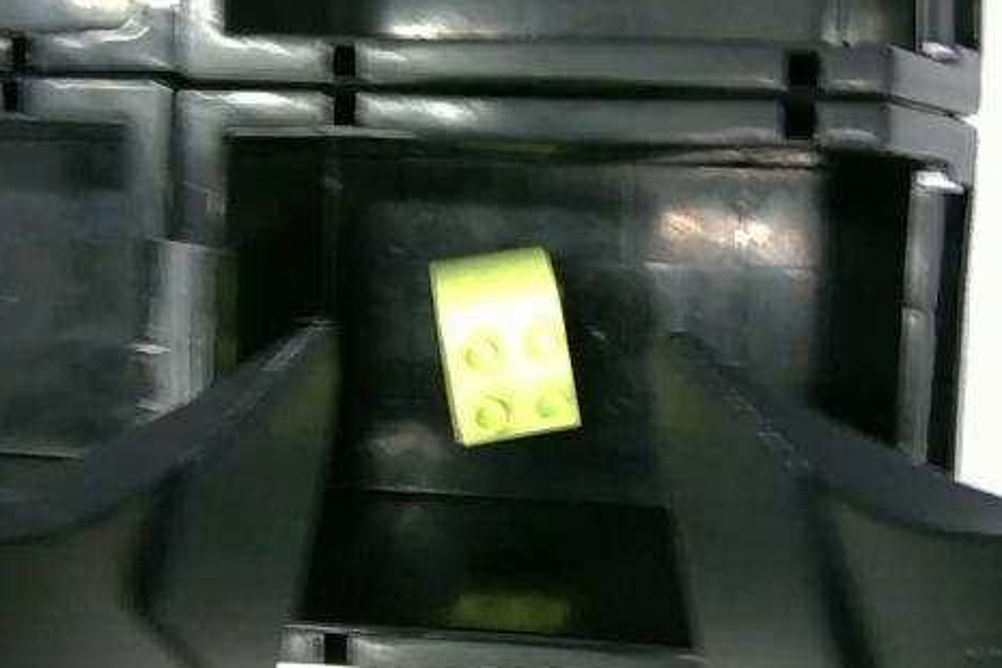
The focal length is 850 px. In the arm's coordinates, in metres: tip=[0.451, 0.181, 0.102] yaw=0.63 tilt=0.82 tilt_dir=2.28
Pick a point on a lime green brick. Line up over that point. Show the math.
Lime green brick: pixel (501, 319)
Where the gripper would land: (517, 301)
Gap right in the picture ≈ -0.004 m
Gap up in the picture ≈ -0.004 m
Picture right, in the arm's axes = (cos(yaw), sin(yaw)) = (cos(0.63), sin(0.63)) = (0.808, 0.589)
Picture up, in the arm's axes = (-sin(yaw), cos(yaw)) = (-0.589, 0.808)
Move = gap right × picture right + gap up × picture up = -0.004 × (0.808, 0.589) + (-0.004) × (-0.589, 0.808) = (-0.001, -0.006) m
New position = tip + move = (0.451, 0.181) + (-0.001, -0.006) = (0.450, 0.175) m
Distance to move = √((-0.001)² + (-0.006)²) = 0.006 m
Lined up already (within 0.02 m)? 0.006 < 0.02, so yes
